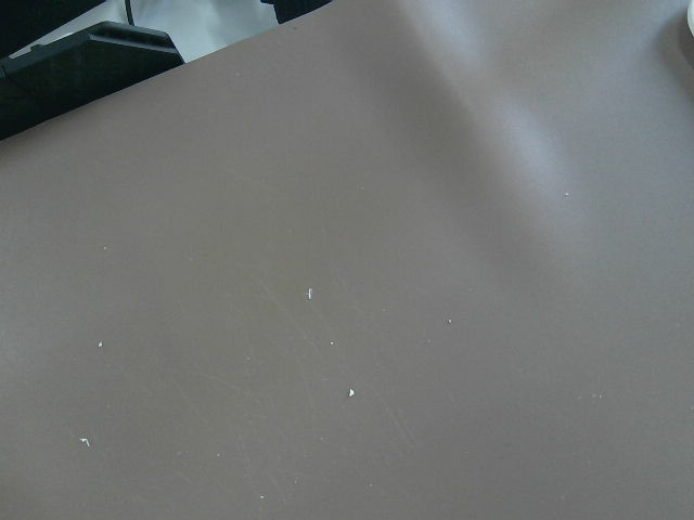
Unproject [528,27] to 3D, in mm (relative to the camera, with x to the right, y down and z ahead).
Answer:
(137, -178, 381)

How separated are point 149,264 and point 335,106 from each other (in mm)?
177

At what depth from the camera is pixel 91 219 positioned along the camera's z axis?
364 millimetres

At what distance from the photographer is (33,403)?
338 millimetres

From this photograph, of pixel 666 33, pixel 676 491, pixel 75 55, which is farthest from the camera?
pixel 666 33

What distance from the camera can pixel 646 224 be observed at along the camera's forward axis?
0.346 meters

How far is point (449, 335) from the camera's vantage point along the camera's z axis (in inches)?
13.23

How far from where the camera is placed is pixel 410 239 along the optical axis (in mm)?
351

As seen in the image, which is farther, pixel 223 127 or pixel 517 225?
pixel 223 127

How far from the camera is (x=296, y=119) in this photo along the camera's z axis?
0.373 m

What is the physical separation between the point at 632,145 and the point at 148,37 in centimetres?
35.9

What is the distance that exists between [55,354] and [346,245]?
213 millimetres

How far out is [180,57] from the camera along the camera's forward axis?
15.46 inches

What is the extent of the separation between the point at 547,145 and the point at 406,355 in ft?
0.594

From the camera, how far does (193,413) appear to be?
332mm

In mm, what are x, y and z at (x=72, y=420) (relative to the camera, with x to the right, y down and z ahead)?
(-183, 105, 335)

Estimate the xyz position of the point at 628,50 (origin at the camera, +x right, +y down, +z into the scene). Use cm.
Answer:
(20.9, -15.9, 37.4)

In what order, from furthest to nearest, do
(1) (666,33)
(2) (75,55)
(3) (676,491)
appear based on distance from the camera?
(1) (666,33) → (2) (75,55) → (3) (676,491)

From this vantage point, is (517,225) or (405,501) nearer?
(405,501)

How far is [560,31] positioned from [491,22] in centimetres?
5.1

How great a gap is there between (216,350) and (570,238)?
253mm

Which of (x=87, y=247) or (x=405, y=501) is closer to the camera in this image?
(x=405, y=501)

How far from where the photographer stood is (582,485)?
313 mm
